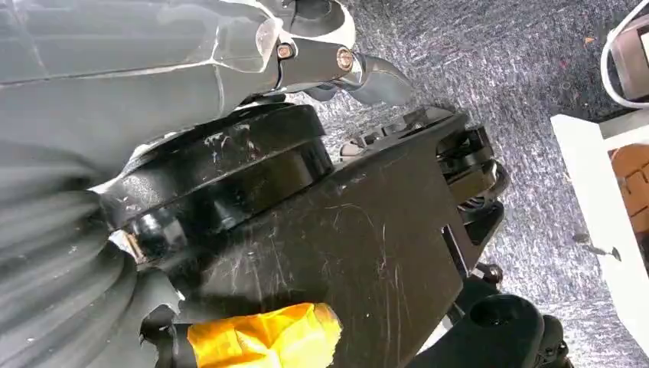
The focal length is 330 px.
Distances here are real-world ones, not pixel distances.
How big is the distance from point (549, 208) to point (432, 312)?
51.7 cm

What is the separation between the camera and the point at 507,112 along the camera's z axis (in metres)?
0.539

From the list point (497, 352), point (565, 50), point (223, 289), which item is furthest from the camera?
point (565, 50)

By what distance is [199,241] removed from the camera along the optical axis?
0.403 feet

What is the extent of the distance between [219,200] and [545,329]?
0.907 ft

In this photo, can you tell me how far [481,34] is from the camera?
514 mm

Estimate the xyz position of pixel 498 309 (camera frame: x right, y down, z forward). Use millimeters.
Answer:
(151, 109, 298)

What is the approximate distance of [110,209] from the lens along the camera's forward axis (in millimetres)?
127

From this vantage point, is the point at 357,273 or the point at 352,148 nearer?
the point at 357,273

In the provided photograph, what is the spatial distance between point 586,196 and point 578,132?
11.8cm

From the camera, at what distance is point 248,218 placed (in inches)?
5.00

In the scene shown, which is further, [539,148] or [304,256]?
[539,148]

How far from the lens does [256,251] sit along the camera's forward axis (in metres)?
0.121

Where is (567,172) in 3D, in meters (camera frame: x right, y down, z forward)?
(0.388, -0.029, 0.540)

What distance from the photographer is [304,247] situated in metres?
0.130

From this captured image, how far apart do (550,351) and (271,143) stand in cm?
26.8

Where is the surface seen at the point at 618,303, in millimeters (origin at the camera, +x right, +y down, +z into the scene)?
(492, 196, 563)

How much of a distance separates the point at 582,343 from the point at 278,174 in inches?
30.19

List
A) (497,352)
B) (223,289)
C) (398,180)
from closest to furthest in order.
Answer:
(223,289)
(398,180)
(497,352)

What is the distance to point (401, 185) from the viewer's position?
169mm

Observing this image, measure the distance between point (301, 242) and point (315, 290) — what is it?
2.0cm

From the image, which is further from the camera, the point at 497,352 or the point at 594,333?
the point at 594,333

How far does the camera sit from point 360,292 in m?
0.141
